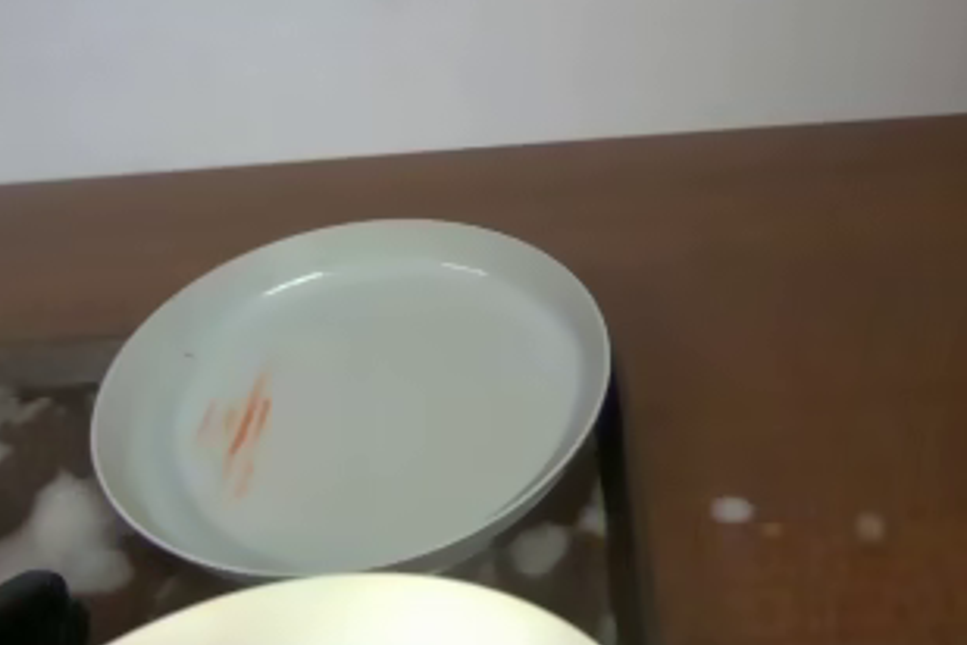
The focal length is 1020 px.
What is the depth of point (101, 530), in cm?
35.0
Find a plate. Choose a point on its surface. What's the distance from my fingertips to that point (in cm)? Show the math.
Where the fingertips would meet: at (561, 629), depth ~ 9.5 cm
Plate: at (345, 411), depth ~ 38.6 cm
Ahead = object depth - fingertip depth = 38.6 - 9.5 = 29.1 cm
Right of the fingertips ~ -8.2 cm
Down from the fingertips ~ 2.4 cm
Total distance = sqrt(ahead**2 + right**2 + down**2) = sqrt(29.1**2 + (-8.2)**2 + 2.4**2) = 30.3 cm
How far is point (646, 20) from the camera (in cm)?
59.4
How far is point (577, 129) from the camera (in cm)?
62.6
